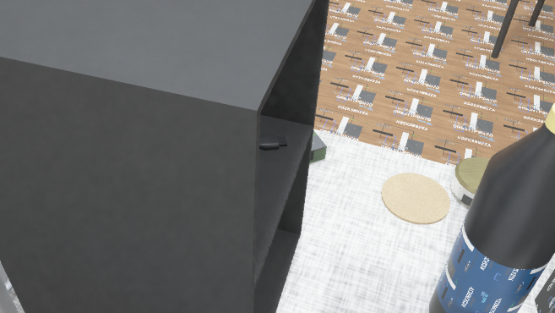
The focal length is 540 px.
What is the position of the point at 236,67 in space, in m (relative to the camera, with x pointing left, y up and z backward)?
(0.026, 0.057, -0.346)

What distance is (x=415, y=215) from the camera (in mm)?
772

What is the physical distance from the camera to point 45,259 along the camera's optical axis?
1.624ft

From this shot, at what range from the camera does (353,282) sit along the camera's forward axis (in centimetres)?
68.8

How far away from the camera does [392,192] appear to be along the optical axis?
803 mm

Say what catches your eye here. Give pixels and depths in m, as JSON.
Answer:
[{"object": "coaster", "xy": [416, 199], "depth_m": 0.795}, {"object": "bottle", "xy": [512, 230], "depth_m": 0.497}]

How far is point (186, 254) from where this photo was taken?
42.8 cm

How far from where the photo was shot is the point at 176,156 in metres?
0.358

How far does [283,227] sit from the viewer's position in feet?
2.396

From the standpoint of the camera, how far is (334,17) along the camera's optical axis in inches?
96.46

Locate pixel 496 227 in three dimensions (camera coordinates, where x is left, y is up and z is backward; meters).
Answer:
(-0.203, -0.066, -0.508)
